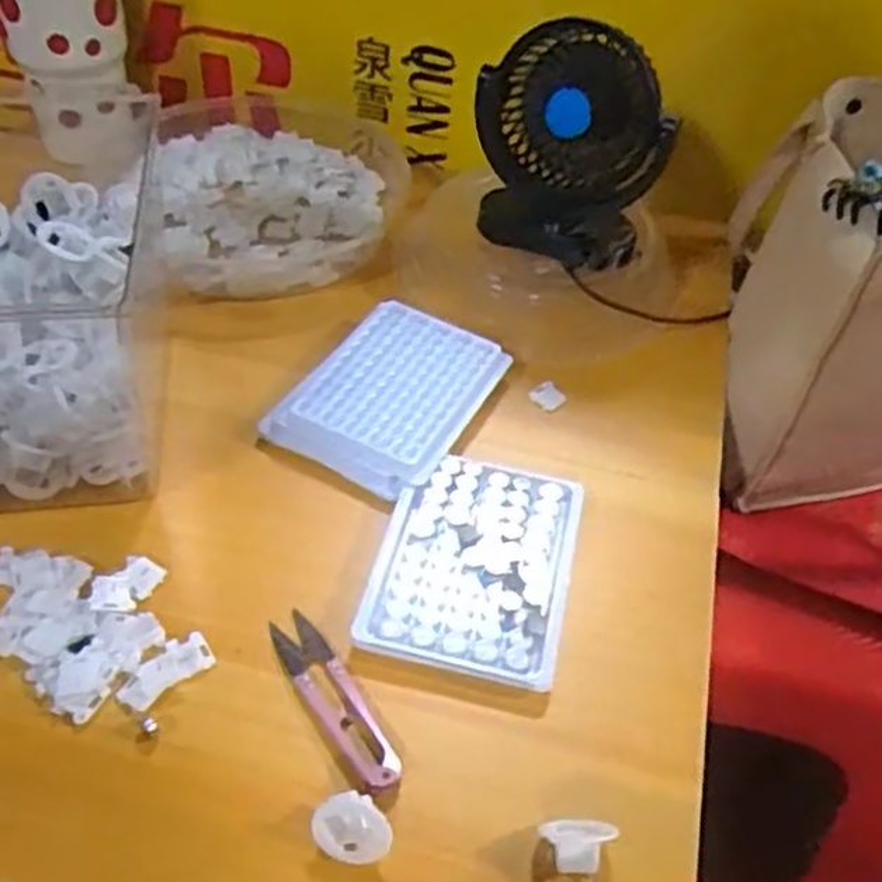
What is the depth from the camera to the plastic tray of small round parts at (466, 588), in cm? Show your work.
Edge pixels: (501, 465), (452, 671)
True size across the view: about 11.0 cm
Size in pixels = sqrt((501 - 452)^2 + (671 - 465)^2) = 212 px
Focal length: about 940 px
Distance from the camera = focal length * true size / size in pixels = 940 * 11.0 / 212 = 48.8 cm
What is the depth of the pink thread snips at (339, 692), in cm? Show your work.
Edge pixels: (293, 610), (398, 785)
True size across the view: about 9.4 cm
Size in pixels = sqrt((398 - 293)^2 + (785 - 610)^2) = 204 px
Distance from the camera = focal length * true size / size in pixels = 940 * 9.4 / 204 = 43.3 cm
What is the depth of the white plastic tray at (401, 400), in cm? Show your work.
Edge pixels: (440, 319), (329, 470)
True size across the view: about 11.2 cm
Size in pixels = sqrt((440 - 329)^2 + (470 - 319)^2) = 187 px
Distance from the camera = focal length * true size / size in pixels = 940 * 11.2 / 187 = 56.3 cm
